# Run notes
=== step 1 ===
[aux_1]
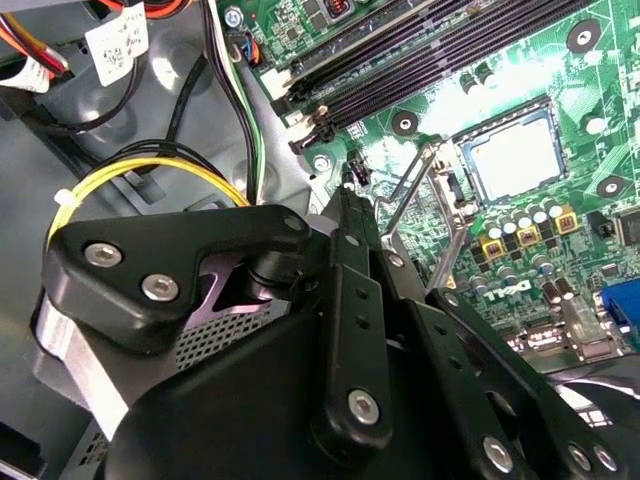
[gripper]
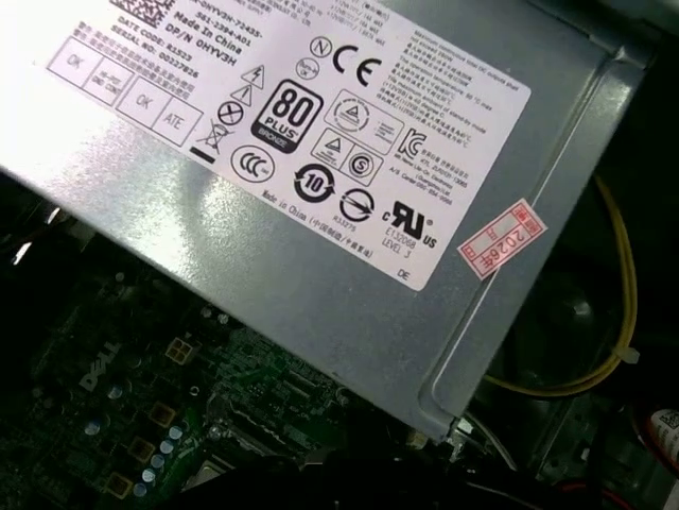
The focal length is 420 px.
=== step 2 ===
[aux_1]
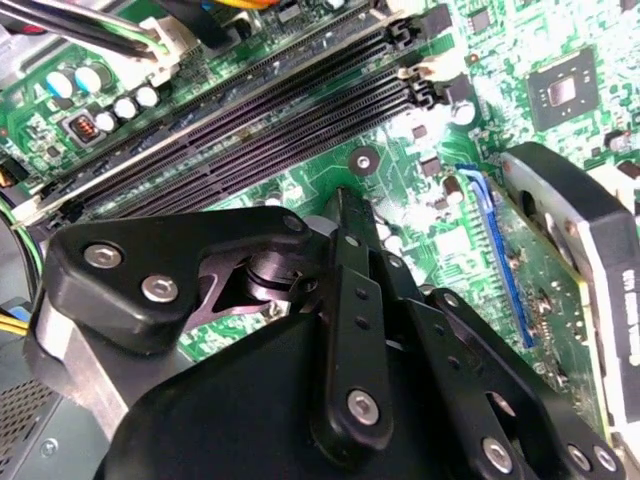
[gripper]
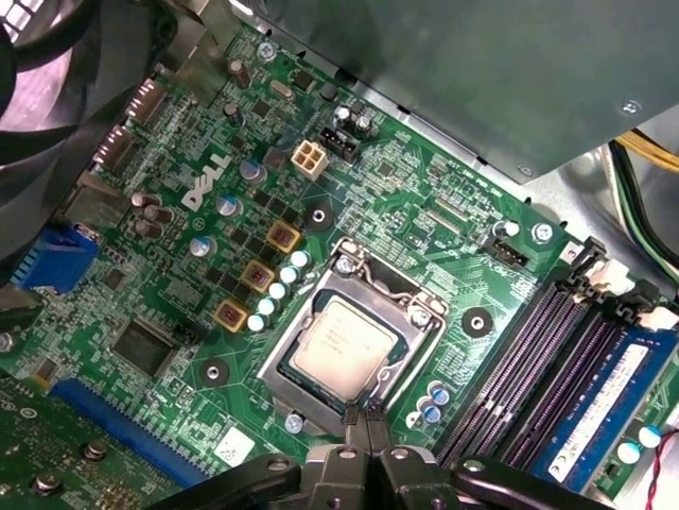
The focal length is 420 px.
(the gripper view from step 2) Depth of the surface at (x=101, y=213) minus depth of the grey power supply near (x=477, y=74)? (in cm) 3.3 centimetres.
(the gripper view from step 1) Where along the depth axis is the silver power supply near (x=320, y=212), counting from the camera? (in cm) 7.2 centimetres.
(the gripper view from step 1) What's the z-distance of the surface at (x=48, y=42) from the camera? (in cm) 7.4 centimetres.
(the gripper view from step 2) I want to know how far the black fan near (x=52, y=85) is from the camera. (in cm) 11.6 centimetres.
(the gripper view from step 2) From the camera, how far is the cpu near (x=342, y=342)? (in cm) 16.1 centimetres.
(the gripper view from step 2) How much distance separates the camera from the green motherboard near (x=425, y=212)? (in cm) 16.7 centimetres.
